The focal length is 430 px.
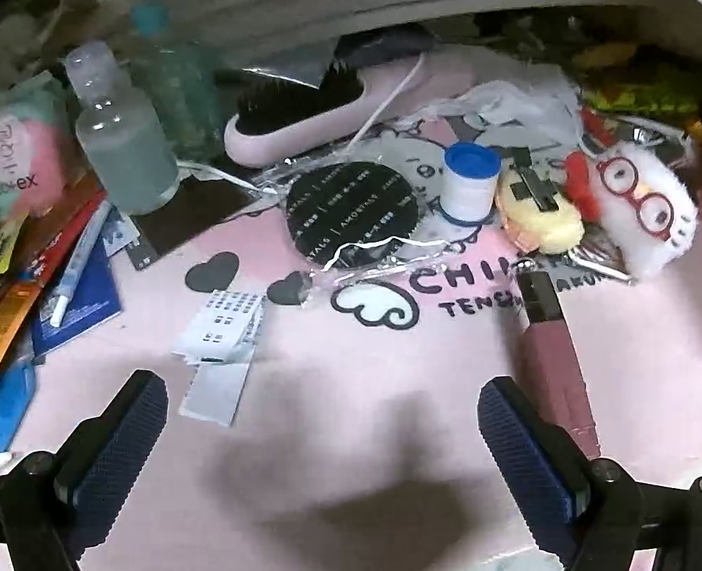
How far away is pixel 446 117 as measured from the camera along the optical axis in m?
0.280

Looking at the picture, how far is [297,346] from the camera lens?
0.181 m

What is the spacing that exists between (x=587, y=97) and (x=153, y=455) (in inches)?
14.99

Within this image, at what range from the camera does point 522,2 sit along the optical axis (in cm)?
24.1

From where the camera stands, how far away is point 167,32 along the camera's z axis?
19.9 cm

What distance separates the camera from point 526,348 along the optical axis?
163mm

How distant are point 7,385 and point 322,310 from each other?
17.1 cm

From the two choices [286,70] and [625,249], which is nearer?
[625,249]

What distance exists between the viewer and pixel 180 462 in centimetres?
15.1

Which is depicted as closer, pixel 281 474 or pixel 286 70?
pixel 281 474

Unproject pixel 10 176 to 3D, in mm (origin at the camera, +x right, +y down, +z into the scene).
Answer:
(-223, -69, 206)

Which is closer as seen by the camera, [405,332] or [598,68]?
[405,332]

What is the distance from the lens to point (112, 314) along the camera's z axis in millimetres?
193

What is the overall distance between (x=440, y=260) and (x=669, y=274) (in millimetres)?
136

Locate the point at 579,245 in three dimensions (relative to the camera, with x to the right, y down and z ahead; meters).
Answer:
(0.118, -0.019, 0.195)

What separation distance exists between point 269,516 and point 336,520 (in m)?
0.024

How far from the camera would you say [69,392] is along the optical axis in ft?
0.549

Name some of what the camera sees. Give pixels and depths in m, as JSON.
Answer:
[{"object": "maroon tube", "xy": [553, 352], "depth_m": 0.153}, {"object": "pink table mat", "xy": [386, 379], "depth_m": 0.170}]
